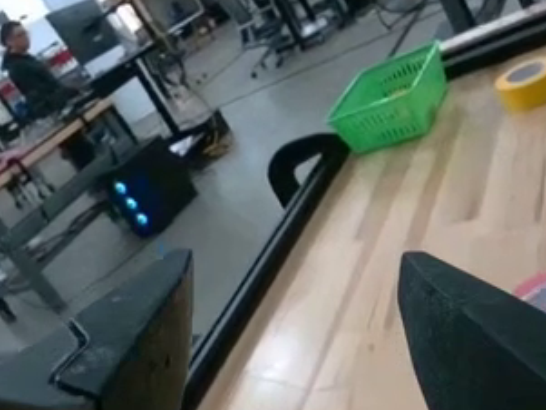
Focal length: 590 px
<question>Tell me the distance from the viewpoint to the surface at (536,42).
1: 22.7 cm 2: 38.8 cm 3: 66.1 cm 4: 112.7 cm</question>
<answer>3</answer>
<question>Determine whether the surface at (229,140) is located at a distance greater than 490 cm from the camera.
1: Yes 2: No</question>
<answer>2</answer>
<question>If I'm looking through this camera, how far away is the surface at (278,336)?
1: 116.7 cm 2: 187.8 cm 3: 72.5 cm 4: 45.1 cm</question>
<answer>4</answer>
